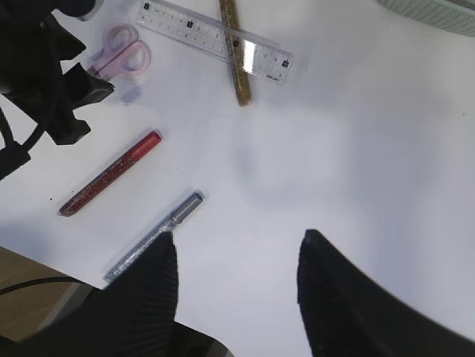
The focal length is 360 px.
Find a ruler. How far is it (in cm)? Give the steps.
Location: (264, 61)
Edge pixels: (208, 54), (221, 23)
Size in the image = √((221 − 208)² + (54 − 23)²) = 34 px
Real size ≈ 3.0 cm
Distance = focal length × real size / size in the image = 360 × 3.0 / 34 = 31.8 cm
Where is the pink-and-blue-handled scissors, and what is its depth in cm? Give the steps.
Location: (122, 46)
Edge pixels: (114, 76), (135, 29)
Size in the image = √((135 − 114)² + (76 − 29)²) = 51 px
Real size ≈ 5.0 cm
Distance = focal length × real size / size in the image = 360 × 5.0 / 51 = 35.3 cm
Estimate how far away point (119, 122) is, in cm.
36.8
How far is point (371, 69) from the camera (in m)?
0.327
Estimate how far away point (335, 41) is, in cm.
33.0
